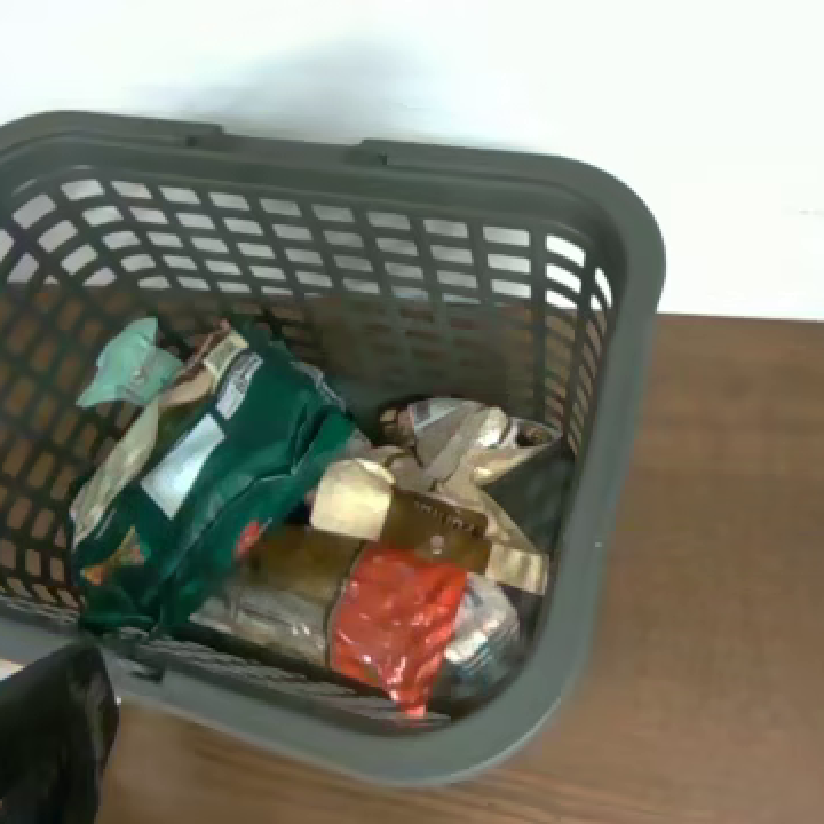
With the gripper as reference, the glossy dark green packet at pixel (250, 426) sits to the left.
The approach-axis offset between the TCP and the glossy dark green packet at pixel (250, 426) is 33 cm.
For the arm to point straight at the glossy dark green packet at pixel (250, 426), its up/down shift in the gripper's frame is 12 cm down.
